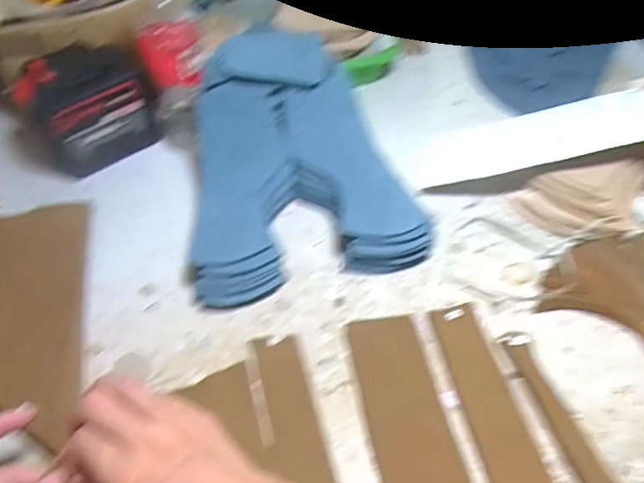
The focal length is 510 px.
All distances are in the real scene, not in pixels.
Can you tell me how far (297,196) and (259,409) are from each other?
21.0cm

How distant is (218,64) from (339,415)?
0.330 metres

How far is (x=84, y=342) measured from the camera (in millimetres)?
410

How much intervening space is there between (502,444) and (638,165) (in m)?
0.266

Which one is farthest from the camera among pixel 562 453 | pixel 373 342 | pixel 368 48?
pixel 368 48

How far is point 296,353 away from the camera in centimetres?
39.9

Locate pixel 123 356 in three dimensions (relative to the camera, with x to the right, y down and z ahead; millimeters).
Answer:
(-158, 91, 399)

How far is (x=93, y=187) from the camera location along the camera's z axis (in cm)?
52.2

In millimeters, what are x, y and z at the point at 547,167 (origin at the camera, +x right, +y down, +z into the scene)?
(200, -66, 464)

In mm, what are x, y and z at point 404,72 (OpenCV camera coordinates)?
(101, -208, 635)

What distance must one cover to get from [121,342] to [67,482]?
12.8cm

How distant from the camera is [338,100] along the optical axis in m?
0.483

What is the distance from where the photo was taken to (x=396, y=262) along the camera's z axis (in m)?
0.440

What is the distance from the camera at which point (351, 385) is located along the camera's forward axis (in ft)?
1.255

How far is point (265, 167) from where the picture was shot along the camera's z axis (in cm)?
47.3

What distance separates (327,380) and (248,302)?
0.321 feet

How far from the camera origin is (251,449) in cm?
35.2

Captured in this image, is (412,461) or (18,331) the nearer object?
(412,461)

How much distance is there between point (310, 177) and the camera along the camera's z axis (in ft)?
1.580

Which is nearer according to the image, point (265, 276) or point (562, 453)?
point (562, 453)

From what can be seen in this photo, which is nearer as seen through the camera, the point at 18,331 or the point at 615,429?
the point at 615,429

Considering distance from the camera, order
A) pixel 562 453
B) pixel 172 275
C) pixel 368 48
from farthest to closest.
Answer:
pixel 368 48 → pixel 172 275 → pixel 562 453

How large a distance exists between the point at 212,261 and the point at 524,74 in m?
0.430
